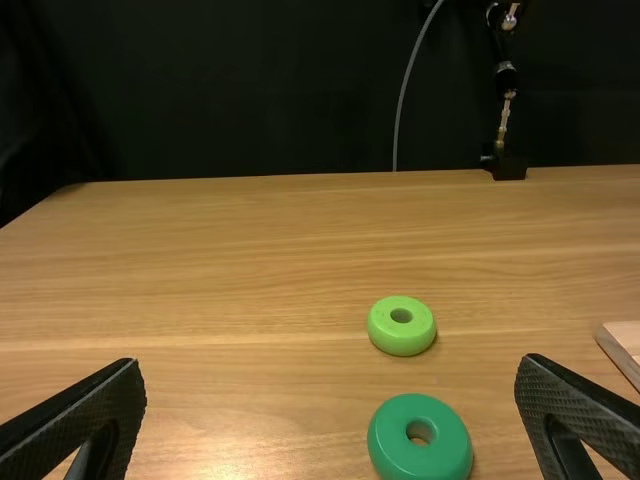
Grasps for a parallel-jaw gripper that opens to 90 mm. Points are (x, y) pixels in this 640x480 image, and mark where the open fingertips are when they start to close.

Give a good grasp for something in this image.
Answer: [[354, 325], [448, 337]]

